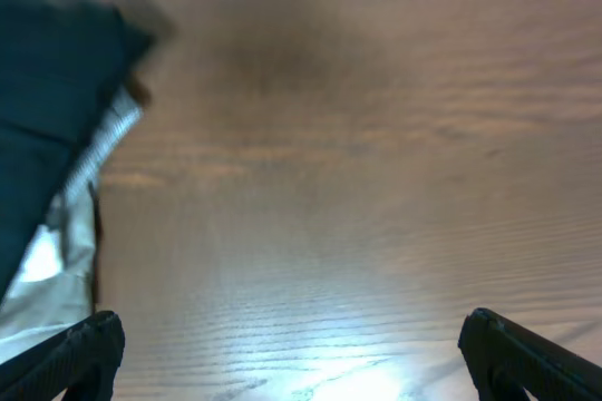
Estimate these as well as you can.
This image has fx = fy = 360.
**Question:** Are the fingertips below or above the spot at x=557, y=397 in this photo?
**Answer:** above

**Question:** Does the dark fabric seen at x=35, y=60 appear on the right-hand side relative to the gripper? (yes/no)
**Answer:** no

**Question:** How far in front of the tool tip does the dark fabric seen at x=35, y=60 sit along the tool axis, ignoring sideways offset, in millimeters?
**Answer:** about 166 mm

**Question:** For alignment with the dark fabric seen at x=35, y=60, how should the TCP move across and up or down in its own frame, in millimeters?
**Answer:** 160 mm left; 53 mm up

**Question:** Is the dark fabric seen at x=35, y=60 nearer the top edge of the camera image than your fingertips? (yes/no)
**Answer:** yes

